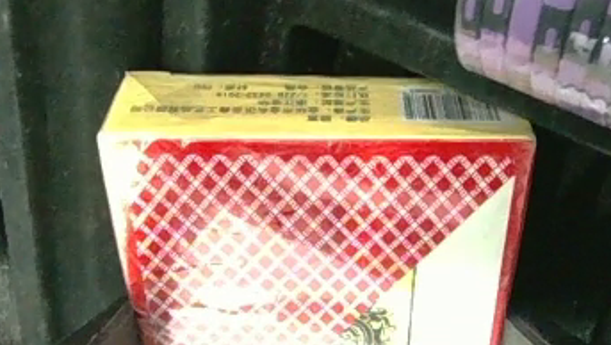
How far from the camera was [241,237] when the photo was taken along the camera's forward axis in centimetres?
12.5

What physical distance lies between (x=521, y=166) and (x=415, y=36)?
0.087 feet

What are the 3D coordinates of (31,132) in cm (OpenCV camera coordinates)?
(-4.4, -0.7, 12.6)

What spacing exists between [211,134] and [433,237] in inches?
1.50

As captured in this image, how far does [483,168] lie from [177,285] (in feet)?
0.179

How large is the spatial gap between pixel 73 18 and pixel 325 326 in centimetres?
6.5

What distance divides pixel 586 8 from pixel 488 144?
0.107 ft

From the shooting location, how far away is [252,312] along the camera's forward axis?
0.134 metres

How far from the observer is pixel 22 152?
12.8 centimetres

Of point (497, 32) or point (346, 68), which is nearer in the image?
point (497, 32)

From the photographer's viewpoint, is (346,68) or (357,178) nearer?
(357,178)

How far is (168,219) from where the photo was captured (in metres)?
0.124

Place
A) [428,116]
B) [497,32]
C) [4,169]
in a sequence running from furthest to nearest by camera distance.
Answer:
[4,169], [428,116], [497,32]

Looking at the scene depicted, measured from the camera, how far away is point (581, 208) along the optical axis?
133 millimetres

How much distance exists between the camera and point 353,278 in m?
0.128

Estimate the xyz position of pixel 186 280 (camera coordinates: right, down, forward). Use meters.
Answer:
(-0.020, 0.018, 0.131)

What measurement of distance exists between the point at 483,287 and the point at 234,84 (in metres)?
0.052

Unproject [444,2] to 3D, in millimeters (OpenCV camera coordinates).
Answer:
(22, -27, 121)

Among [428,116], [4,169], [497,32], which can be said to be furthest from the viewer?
[4,169]

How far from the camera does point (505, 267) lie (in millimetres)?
122

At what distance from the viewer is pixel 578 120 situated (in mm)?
107

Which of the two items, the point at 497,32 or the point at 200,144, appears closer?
the point at 497,32

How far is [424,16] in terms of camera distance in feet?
0.394
